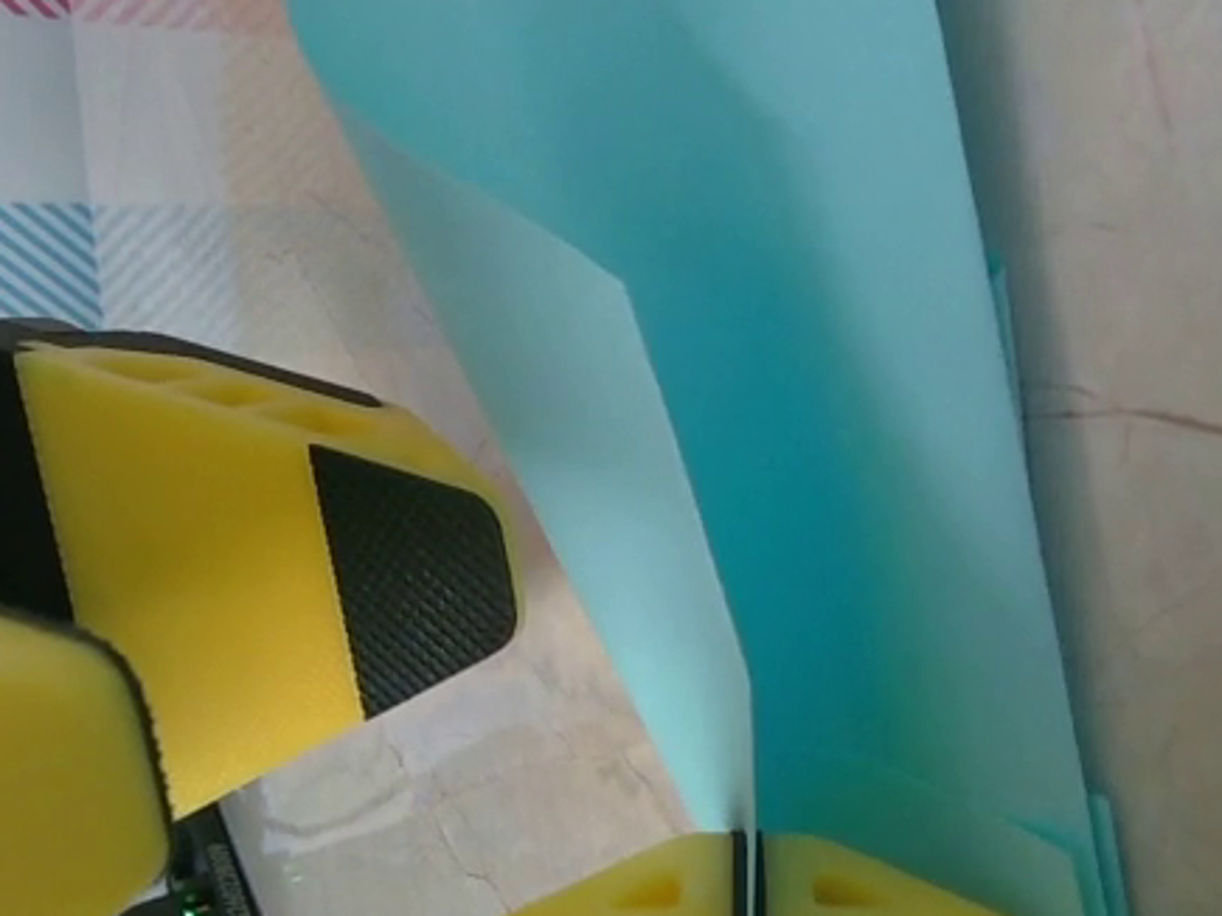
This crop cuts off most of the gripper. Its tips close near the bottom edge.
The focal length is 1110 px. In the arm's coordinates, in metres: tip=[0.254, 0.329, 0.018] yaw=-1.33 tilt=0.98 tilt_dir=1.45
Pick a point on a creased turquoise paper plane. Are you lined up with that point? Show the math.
Creased turquoise paper plane: at (630, 66)
Going straight down, the gripper lands at: (832, 863)
Offset right in the picture ~ -0.027 m
Offset up in the picture ~ 0.073 m
Picture right, in the arm's axes = (cos(yaw), sin(yaw)) = (cos(-1.33), sin(-1.33)) = (0.238, -0.971)
Picture up, in the arm's axes = (-sin(yaw), cos(yaw)) = (0.971, 0.238)
Move = offset right * picture right + offset up * picture up = -0.027 * (0.238, -0.971) + 0.073 * (0.971, 0.238) = (0.064, 0.044) m
Goal = tip + move = (0.254, 0.329) + (0.064, 0.044) = (0.318, 0.373) m
Length of the move = sqrt(0.064**2 + 0.044**2) = 0.078 m
Lined up (within 0.02 m)? 0.078 >= 0.02, so no
